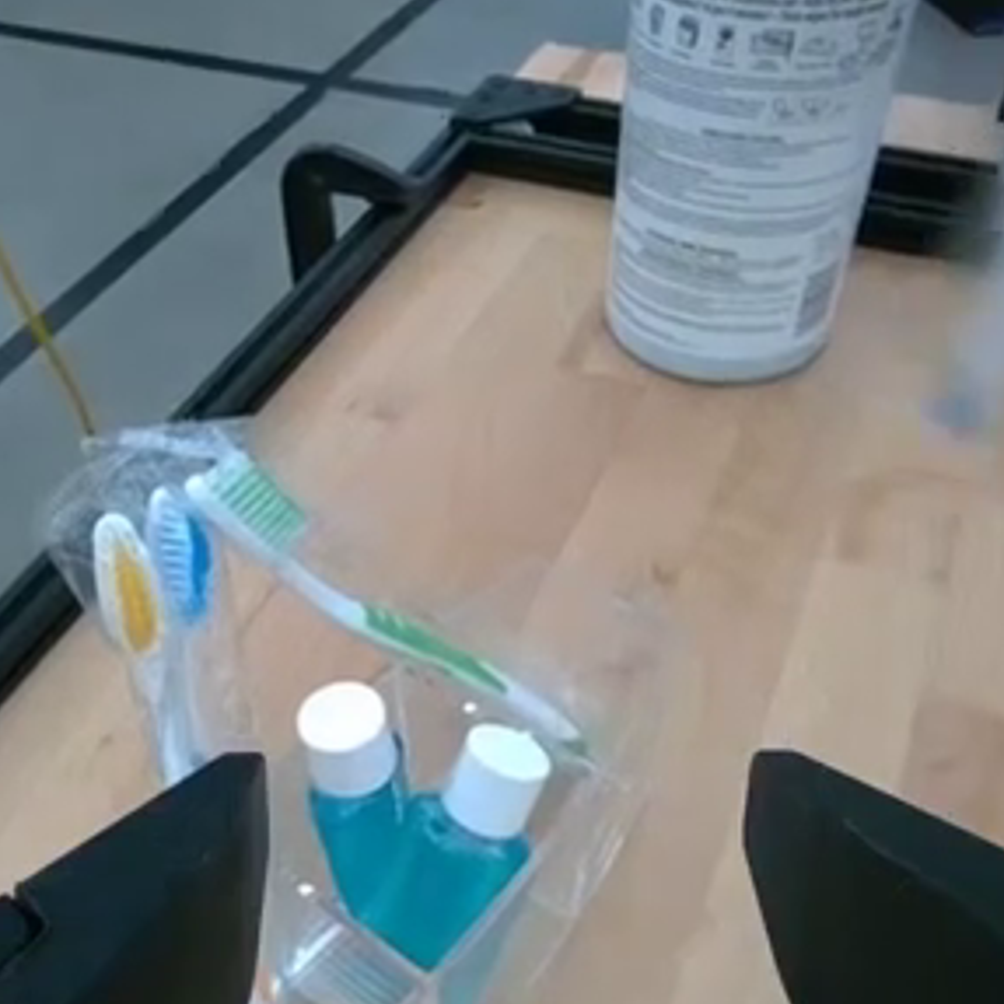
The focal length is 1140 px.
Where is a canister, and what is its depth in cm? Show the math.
Pixel: (757, 145)
Edge pixels: (617, 151), (871, 172)
Size in pixels = √((871 − 617)² + (172 − 151)²) = 255 px
Physical size ≈ 10.1 cm
Distance = focal length × physical size ÷ size in pixels = 1140 × 10.1 ÷ 255 = 45.2 cm
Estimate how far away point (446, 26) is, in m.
2.84
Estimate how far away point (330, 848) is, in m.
0.30
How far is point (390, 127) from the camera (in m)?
2.50
